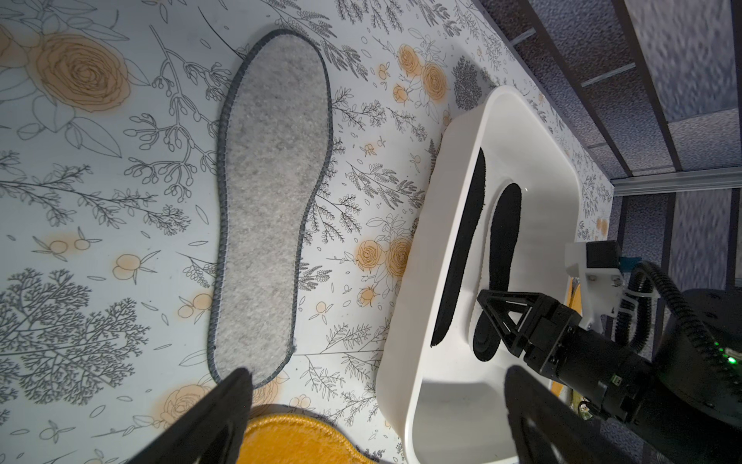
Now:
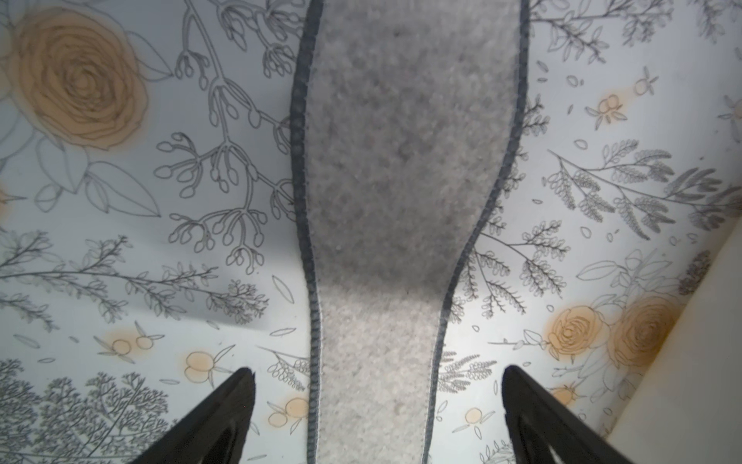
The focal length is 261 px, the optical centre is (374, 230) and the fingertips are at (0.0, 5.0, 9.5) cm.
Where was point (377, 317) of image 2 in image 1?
[263, 230]
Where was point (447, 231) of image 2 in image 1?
[301, 188]
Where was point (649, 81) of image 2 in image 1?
[382, 141]
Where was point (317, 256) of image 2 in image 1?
[229, 192]
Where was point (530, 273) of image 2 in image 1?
[344, 219]
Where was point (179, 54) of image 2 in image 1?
[156, 77]
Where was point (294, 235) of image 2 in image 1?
[214, 182]
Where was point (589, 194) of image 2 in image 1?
[366, 184]
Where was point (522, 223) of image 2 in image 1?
[338, 193]
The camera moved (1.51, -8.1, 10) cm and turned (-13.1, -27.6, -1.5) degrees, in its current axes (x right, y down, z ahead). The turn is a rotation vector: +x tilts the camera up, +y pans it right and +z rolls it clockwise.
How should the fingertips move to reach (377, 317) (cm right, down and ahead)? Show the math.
Same point in image 1: (263, 230)
Lens distortion: small
With the camera's turn undone = (263, 230) rotated by (13.1, 27.6, 1.5) degrees = (395, 169)
Shift in y = 169 - 317 = -148 px
Pixels from centre = 169 - 230 = -61 px
Depth = (focal length × move down - pixels from centre × move ahead) / shift = (261 × (-8.1) - (-61) × 10) / (-148) = (-2114.1 - (-610)) / (-148) = -1504.1 / (-148) = 10.2 cm
Right of the camera ≈ 0.1 cm
Down from the camera ≈ 3.1 cm
Offset = (right, down, depth) - fingertips = (0.1, 3.1, 10.2) - (0.0, 5.0, 9.5) = (0.1, -1.9, 0.7) cm
Between the fingers? maybe
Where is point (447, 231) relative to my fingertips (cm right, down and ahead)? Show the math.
Same point in image 1: (301, 188)
Lens distortion: small
With the camera's turn undone = (301, 188) rotated by (13.1, 27.6, 1.5) degrees = (431, 123)
Shift in y = 123 - 231 = -108 px
Pixels from centre = 123 - 230 = -107 px
Depth = (focal length × move down - pixels from centre × move ahead) / shift = (261 × (-8.1) - (-107) × 10) / (-108) = (-2114.1 - (-1070)) / (-108) = -1044.1 / (-108) = 9.7 cm
Right of the camera = (x - centre x) × depth / focal length = (447 - 374) × 9.7 / 261 = 2.7 cm
Down from the camera = (y - centre y) × depth / focal length = (231 - 230) × 9.7 / 261 = 0.0 cm
Offset = (right, down, depth) - fingertips = (2.7, 0.0, 9.7) - (0.0, 5.0, 9.5) = (2.7, -5.0, 0.2) cm
Between the fingers? no
